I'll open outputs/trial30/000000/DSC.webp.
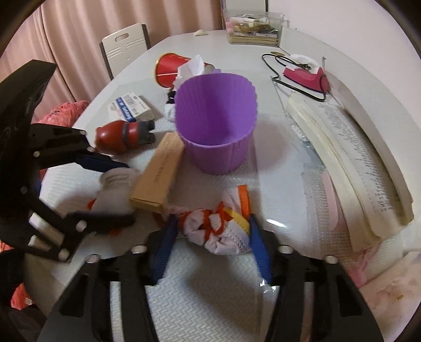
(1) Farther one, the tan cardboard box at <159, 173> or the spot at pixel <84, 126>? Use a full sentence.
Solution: Between the tan cardboard box at <159, 173> and the spot at pixel <84, 126>, the one lying at greater depth is the spot at pixel <84, 126>.
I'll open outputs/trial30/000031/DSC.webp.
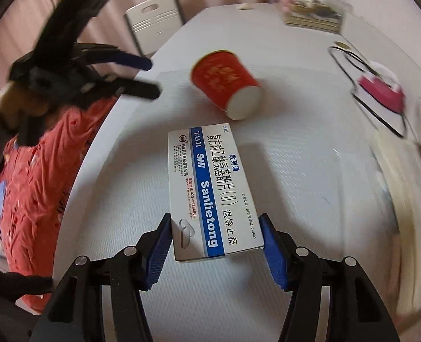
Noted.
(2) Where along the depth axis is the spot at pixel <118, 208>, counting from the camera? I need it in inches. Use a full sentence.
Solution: The picture puts the spot at pixel <118, 208> at a depth of 7.3 inches.
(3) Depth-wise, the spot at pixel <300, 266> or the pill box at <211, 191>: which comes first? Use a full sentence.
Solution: Of the spot at pixel <300, 266> and the pill box at <211, 191>, nearest the camera position is the spot at pixel <300, 266>.
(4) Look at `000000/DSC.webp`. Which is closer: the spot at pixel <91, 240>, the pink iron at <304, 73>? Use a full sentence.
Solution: The spot at pixel <91, 240> and the pink iron at <304, 73> differ in depth, and the closer of them is the spot at pixel <91, 240>.
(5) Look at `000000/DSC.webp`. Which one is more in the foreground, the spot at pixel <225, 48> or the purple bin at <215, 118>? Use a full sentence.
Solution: Of the spot at pixel <225, 48> and the purple bin at <215, 118>, nearest the camera position is the purple bin at <215, 118>.
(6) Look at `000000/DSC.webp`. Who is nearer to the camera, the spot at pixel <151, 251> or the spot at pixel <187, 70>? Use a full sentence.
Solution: Measured from the camera, the closer of the spot at pixel <151, 251> and the spot at pixel <187, 70> is the spot at pixel <151, 251>.
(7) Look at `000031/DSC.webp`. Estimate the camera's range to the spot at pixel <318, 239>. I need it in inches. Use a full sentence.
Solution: Measured from the camera, the spot at pixel <318, 239> is 4.8 inches away.
